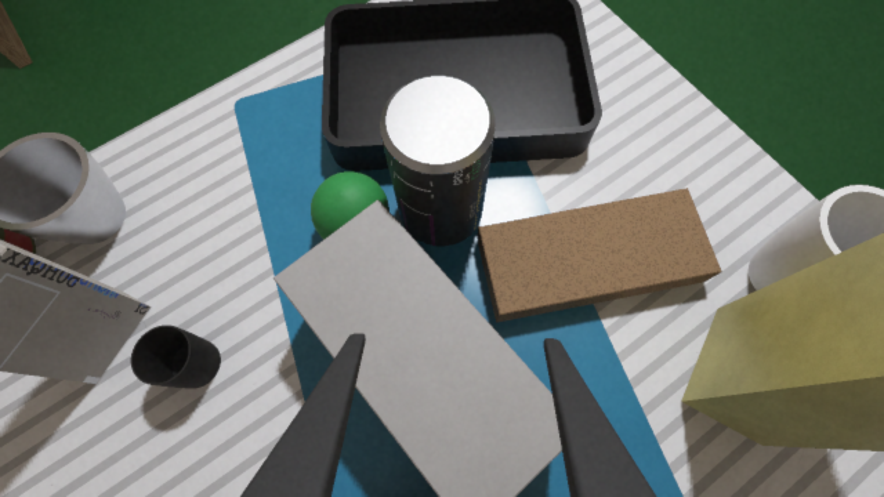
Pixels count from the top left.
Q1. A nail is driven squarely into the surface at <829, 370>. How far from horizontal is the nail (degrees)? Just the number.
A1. 0

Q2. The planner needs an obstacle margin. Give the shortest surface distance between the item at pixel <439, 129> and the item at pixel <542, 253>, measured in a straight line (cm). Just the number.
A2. 0.5

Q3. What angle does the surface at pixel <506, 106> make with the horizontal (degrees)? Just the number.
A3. 0

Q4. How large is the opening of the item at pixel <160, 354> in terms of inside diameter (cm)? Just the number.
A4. 3.5

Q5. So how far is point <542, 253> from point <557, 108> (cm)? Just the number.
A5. 14.1

